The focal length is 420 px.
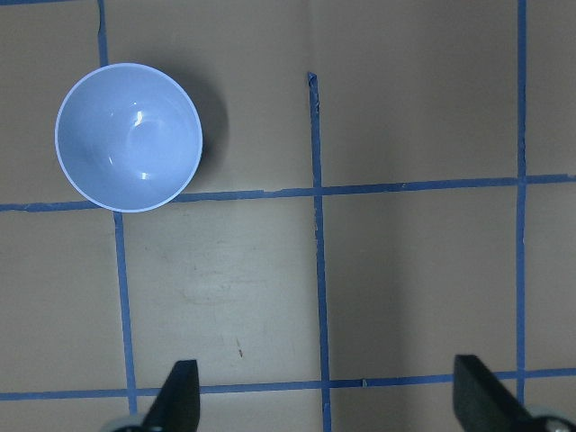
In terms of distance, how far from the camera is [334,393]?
511 millimetres

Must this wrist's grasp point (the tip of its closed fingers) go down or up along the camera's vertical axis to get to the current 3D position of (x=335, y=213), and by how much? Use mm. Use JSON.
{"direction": "up", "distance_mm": 60}

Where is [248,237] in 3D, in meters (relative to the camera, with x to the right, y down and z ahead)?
(-0.051, 0.026, 0.493)

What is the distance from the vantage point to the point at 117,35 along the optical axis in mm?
471

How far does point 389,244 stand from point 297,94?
205 mm

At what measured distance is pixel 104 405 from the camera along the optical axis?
20.24 inches

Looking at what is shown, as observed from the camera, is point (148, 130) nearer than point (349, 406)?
Yes

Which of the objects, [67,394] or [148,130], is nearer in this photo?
[148,130]

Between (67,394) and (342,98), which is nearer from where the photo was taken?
(342,98)

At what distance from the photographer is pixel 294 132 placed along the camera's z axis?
0.48m

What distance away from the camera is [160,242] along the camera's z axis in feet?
1.62

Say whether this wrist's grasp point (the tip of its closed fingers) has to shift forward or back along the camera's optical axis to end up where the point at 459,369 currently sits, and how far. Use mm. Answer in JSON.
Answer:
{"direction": "back", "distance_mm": 21}

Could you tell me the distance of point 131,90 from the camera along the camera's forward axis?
1.470ft

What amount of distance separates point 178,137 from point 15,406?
39.4cm

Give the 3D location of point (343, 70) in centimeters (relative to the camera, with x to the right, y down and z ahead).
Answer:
(5.8, -16.5, 47.4)

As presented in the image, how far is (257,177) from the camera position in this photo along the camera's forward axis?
1.595 feet

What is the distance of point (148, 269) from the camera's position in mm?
497

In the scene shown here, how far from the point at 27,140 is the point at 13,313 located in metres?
0.21

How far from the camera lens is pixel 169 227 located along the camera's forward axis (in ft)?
1.62

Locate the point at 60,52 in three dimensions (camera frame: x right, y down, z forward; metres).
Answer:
(-0.264, -0.186, 0.473)

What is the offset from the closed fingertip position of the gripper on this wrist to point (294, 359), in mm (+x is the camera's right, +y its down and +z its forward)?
(-8, 117, 346)

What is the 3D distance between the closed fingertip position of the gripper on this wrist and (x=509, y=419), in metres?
0.07

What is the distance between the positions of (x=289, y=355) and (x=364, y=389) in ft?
0.34

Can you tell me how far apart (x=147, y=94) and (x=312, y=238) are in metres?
0.24

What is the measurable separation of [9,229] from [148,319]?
0.20 meters
